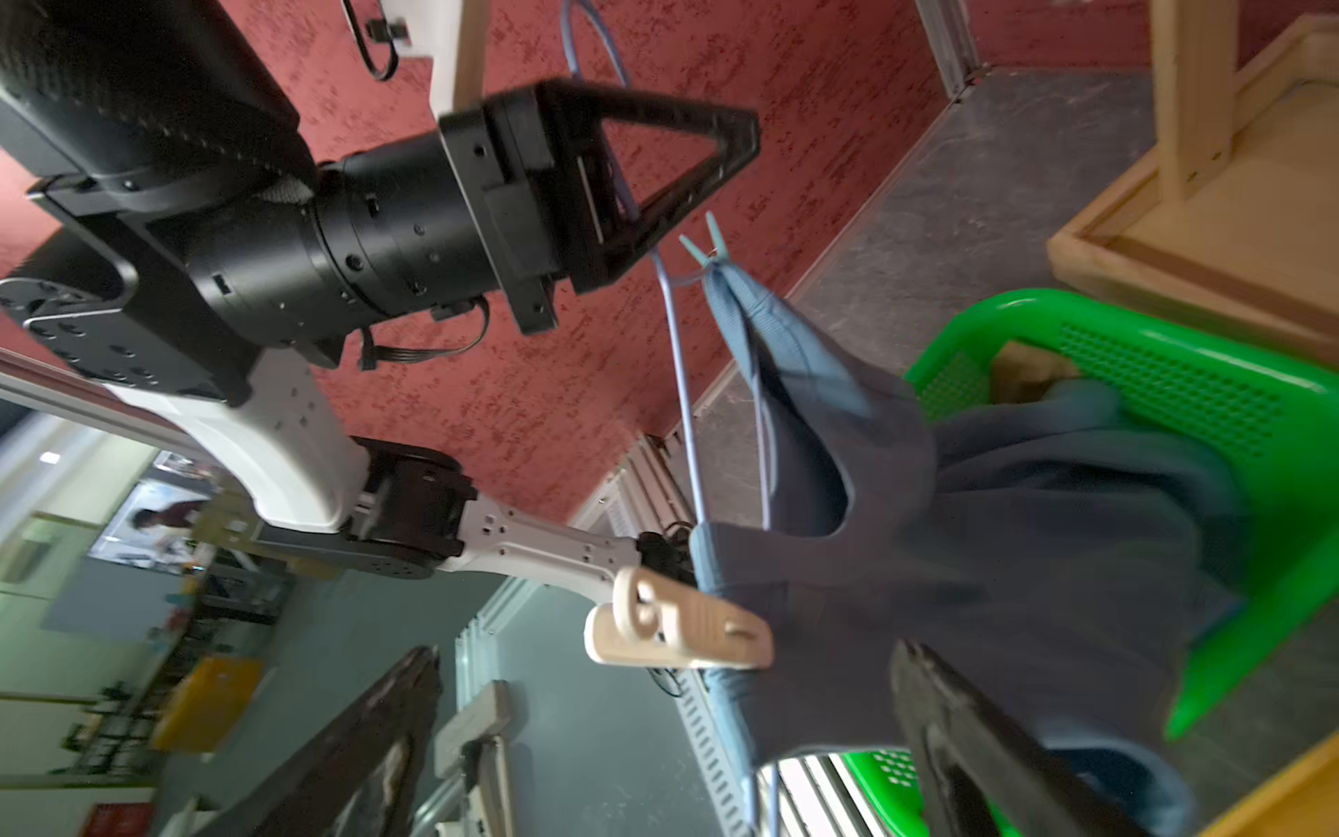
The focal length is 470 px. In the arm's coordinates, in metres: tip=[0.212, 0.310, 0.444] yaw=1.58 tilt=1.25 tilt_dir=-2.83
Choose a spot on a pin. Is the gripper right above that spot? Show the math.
Pin: pixel (678, 630)
Where the gripper would land: (855, 725)
Error right in the image: about -0.015 m
Error up in the image: about 0.016 m
Image right, in the arm's axes = (cos(yaw), sin(yaw)) = (cos(1.58), sin(1.58)) = (-0.009, 1.000)
Image up, in the arm's axes = (-sin(yaw), cos(yaw)) = (-1.000, -0.009)
Move = error right * image right + error up * image up = -0.015 * (-0.009, 1.000) + 0.016 * (-1.000, -0.009) = (-0.016, -0.015) m
New position = tip + move = (0.212, 0.310) + (-0.016, -0.015) = (0.196, 0.295) m
Distance to move = sqrt((-0.016)^2 + (-0.015)^2) = 0.022 m
Lined up (within 0.02 m)? 0.022 >= 0.02, so no
